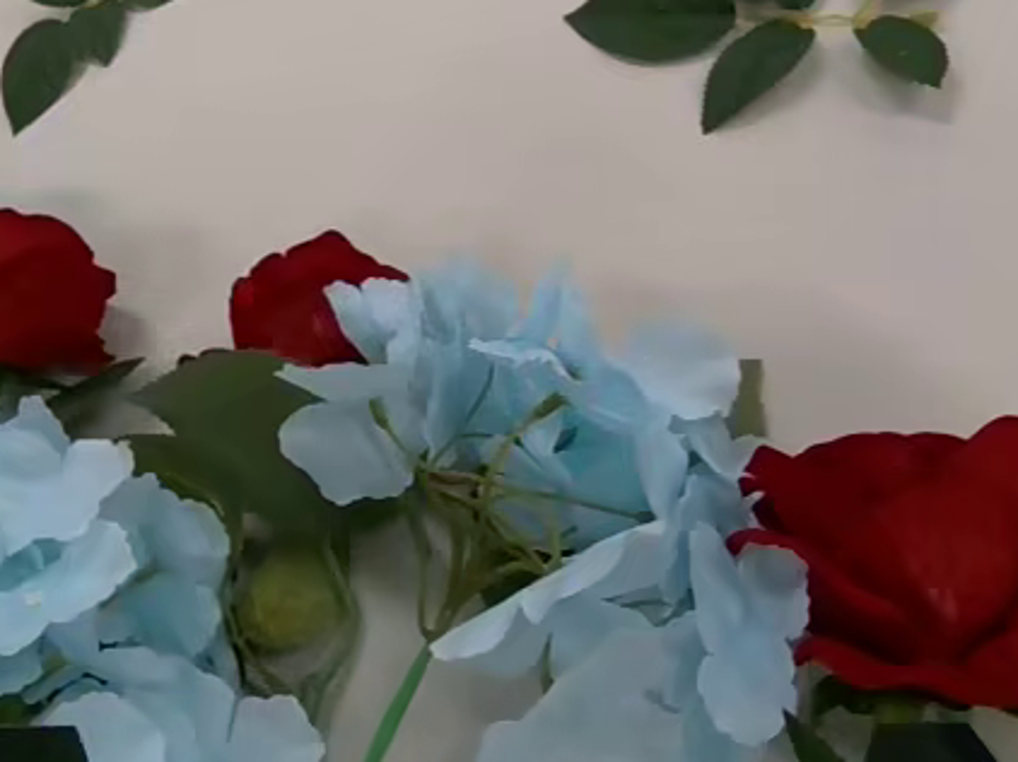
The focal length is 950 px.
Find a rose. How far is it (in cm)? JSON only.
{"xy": [942, 565], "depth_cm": 20.6}
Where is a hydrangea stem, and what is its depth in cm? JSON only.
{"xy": [392, 722], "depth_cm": 29.0}
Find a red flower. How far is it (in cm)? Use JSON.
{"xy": [1, 288], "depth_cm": 36.2}
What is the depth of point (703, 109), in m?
0.376
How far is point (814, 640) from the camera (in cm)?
21.7
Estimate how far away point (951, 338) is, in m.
0.297
